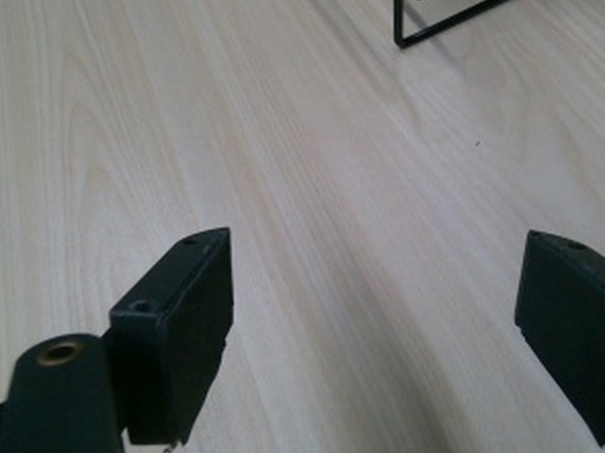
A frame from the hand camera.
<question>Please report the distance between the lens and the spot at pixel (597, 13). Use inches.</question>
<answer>7.7in.</answer>
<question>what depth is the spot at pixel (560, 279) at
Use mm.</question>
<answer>82mm.</answer>
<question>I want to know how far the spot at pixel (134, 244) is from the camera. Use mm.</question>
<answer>188mm.</answer>
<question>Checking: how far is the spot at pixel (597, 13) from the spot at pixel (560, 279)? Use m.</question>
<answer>0.181m.</answer>
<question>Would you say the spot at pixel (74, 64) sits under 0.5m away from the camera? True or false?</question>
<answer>True.</answer>
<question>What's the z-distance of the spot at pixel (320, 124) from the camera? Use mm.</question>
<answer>198mm.</answer>
